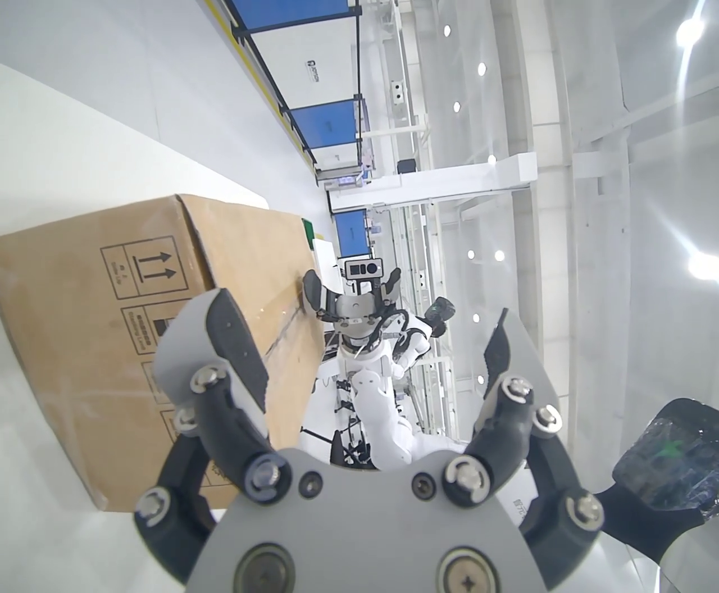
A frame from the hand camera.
<question>Okay, the surface at (603, 151) versus the box located at (111, 315): which one's closer to the camera?</question>
<answer>the box located at (111, 315)</answer>
<question>The surface at (163, 277) nearer to the lens than the surface at (366, 81)?</question>
<answer>yes</answer>
<question>Please determine how far apart the surface at (620, 329) and the box located at (111, 315) are.</question>
<answer>17.7 feet</answer>
<question>What depth does the camera see the surface at (620, 329) at?</question>
<answer>12.5 feet</answer>
<question>I want to know how far the surface at (459, 8) is from the camera.</question>
<answer>15.0 feet</answer>
